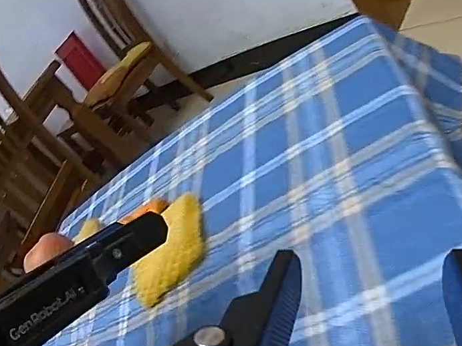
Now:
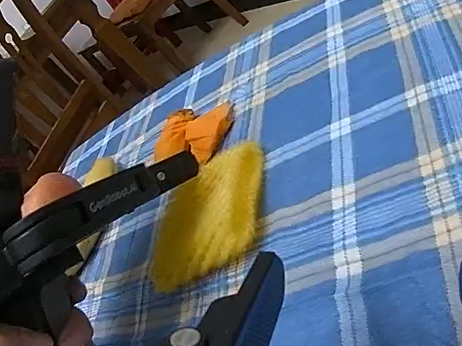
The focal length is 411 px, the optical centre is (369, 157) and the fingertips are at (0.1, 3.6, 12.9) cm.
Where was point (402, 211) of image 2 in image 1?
[278, 226]
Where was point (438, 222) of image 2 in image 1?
[296, 229]
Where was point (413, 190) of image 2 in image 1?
[285, 212]
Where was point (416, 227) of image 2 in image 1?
[284, 234]
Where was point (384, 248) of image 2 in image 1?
[266, 250]
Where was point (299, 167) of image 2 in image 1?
[223, 207]
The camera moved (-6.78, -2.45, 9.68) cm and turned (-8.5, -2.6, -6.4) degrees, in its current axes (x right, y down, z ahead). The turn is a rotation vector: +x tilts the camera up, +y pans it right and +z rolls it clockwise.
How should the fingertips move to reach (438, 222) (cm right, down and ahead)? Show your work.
In image 1: (296, 229)
Lens distortion: small
Corrected for the turn = (296, 229) rotated by (8.5, 2.6, 6.4) degrees = (312, 160)
Parallax in x = 312 - 438 = -126 px
Pixels from centre = 312 - 369 = -57 px
Depth = (focal length × move right - pixels from centre × move ahead) / parallax = (411 × (-6.78) - (-57) × 9.68) / (-126) = (-2786.58 - (-551.76)) / (-126) = -2234.82 / (-126) = 17.7 cm
Right of the camera = (x - centre x) × depth / focal length = (438 - 369) × 17.7 / 411 = 3.0 cm
Down from the camera = (y - centre y) × depth / focal length = (222 - 157) × 17.7 / 411 = 2.8 cm
Offset = (right, down, depth) - fingertips = (3.0, 2.8, 17.7) - (0.1, 3.6, 12.9) = (2.9, -0.8, 4.8) cm
Between the fingers? no
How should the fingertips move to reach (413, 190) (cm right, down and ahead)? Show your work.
In image 1: (285, 212)
Lens distortion: small
Corrected for the turn = (285, 212) rotated by (8.5, 2.6, 6.4) degrees = (303, 142)
Parallax in x = 303 - 413 = -110 px
Pixels from centre = 303 - 369 = -66 px
Depth = (focal length × move right - pixels from centre × move ahead) / parallax = (411 × (-6.78) - (-66) × 9.68) / (-110) = (-2786.58 - (-638.88)) / (-110) = -2147.7 / (-110) = 19.5 cm
Right of the camera = (x - centre x) × depth / focal length = (413 - 369) × 19.5 / 411 = 2.1 cm
Down from the camera = (y - centre y) × depth / focal length = (190 - 157) × 19.5 / 411 = 1.6 cm
Offset = (right, down, depth) - fingertips = (2.1, 1.6, 19.5) - (0.1, 3.6, 12.9) = (2.0, -2.0, 6.6) cm
Between the fingers? no
